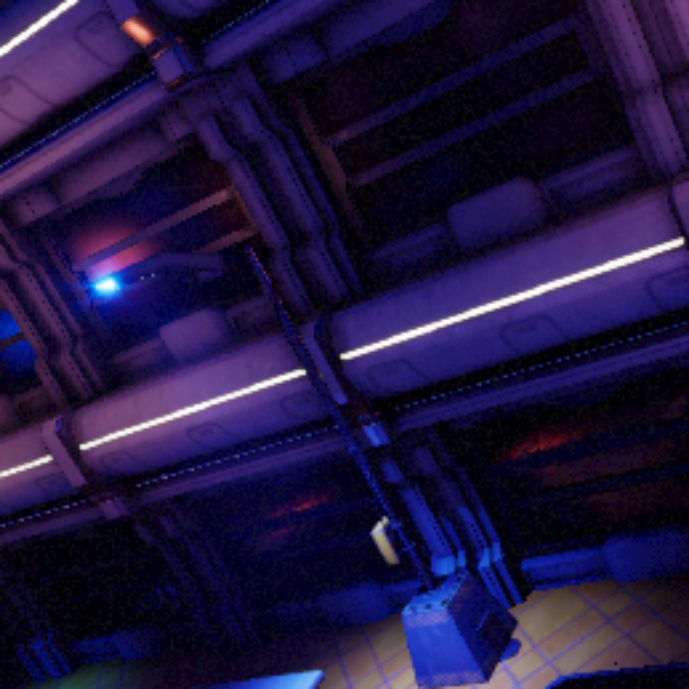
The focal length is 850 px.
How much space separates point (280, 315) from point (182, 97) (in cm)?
294

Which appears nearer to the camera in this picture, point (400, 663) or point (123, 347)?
point (400, 663)

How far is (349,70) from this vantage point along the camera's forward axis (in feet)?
32.9

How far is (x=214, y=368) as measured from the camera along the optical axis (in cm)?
1150

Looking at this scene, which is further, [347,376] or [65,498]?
[65,498]

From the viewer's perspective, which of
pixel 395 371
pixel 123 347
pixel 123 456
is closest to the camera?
pixel 395 371

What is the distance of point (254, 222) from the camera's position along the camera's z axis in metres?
11.2

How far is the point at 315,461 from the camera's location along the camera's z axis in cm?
1269

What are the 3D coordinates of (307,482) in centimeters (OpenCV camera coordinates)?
(-43, 205, 1317)

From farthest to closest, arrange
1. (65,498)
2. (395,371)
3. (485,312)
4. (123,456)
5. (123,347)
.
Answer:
(65,498) → (123,347) → (123,456) → (395,371) → (485,312)

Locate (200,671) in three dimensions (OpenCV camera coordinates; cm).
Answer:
(-213, 528, 1475)

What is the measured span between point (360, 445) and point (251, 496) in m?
4.03

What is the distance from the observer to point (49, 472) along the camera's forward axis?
545 inches

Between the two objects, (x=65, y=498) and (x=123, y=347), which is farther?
(x=65, y=498)

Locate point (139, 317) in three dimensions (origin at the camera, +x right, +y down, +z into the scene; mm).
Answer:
(-2811, -402, 13485)

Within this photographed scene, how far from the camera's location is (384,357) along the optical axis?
980cm

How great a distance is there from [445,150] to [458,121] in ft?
1.28

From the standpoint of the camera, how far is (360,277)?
10.6 meters

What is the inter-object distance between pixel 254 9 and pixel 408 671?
326 inches

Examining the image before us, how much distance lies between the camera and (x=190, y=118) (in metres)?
10.9

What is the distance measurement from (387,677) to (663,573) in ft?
13.0

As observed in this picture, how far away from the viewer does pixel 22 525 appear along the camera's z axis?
15.5 meters

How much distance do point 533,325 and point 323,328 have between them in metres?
2.61
